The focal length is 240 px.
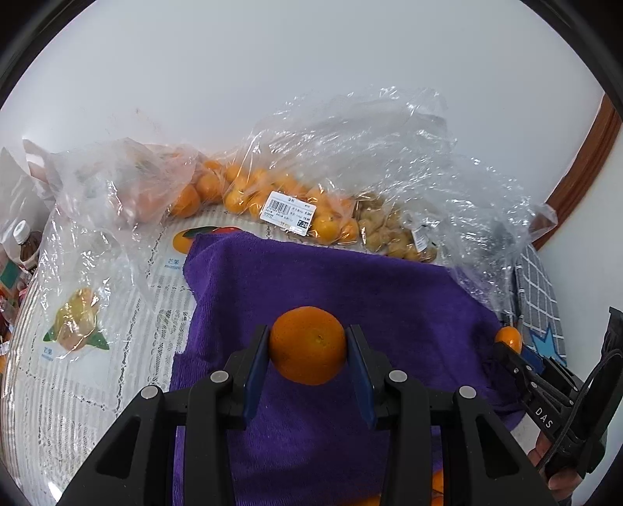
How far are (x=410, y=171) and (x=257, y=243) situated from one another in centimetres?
22.0

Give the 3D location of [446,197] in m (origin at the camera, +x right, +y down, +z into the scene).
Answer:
(0.183, -0.095, 0.268)

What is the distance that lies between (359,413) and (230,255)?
171 millimetres

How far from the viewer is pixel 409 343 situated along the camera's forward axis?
220 millimetres

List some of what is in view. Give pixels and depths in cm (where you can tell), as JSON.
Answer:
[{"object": "bottle", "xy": [23, 243]}, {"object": "purple towel", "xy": [349, 296], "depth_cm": 24.0}]

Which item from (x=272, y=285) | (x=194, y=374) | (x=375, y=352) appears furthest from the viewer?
(x=272, y=285)

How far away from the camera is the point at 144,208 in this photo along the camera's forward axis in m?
0.187

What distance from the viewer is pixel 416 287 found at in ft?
0.856

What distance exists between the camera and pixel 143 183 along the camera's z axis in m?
0.182

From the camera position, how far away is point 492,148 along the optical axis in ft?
0.957

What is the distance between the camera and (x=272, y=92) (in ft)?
0.773

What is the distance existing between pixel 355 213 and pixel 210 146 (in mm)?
217

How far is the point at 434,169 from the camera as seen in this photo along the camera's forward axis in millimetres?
262

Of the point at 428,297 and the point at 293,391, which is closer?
the point at 293,391

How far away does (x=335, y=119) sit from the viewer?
0.257 meters

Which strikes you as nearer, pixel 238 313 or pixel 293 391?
pixel 293 391

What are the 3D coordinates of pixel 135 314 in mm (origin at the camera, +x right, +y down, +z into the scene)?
(-151, 39, 169)

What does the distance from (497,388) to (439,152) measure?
31.4cm
